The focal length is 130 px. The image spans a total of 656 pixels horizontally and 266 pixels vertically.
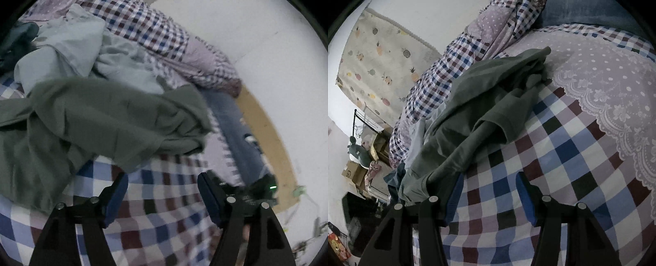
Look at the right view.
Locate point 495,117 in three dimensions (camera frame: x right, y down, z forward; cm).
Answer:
(0.7, -3.1, 16.7)

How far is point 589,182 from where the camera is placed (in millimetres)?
89

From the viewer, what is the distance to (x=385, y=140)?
1.182 m

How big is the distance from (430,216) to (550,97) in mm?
215

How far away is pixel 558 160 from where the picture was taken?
126 mm

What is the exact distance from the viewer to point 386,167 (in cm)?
109.2

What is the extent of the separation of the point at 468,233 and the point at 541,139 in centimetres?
16.8

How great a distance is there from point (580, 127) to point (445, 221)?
16.2 centimetres

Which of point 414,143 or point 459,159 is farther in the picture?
point 414,143

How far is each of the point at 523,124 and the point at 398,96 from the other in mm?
1414

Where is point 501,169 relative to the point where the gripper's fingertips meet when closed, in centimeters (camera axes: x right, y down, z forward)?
(1.5, 0.3, 4.8)

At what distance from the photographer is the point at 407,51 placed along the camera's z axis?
0.739m

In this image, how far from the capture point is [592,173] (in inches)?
3.55

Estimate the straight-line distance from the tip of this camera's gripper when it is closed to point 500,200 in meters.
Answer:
0.047

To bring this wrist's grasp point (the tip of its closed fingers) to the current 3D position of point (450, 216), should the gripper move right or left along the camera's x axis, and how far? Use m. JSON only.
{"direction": "left", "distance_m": 0.027}

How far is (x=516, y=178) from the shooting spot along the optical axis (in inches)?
4.43

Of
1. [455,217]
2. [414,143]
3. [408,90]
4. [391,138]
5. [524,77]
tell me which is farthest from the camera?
[408,90]

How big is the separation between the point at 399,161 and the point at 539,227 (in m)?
1.104

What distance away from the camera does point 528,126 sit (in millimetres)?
185

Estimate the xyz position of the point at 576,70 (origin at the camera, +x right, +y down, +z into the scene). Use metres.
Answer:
(0.157, -0.129, 0.162)

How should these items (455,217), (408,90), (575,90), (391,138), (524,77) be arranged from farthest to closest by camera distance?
(408,90) → (391,138) → (524,77) → (455,217) → (575,90)

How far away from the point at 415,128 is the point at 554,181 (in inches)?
21.51

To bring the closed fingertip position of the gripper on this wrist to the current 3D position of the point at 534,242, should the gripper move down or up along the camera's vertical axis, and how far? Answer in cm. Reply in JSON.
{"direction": "down", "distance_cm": 5.3}

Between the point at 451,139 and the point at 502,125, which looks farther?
the point at 451,139

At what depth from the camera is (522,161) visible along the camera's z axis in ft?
0.526

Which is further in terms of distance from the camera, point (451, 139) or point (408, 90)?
point (408, 90)

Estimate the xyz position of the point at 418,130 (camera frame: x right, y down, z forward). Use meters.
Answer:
(-0.272, -0.041, 0.422)
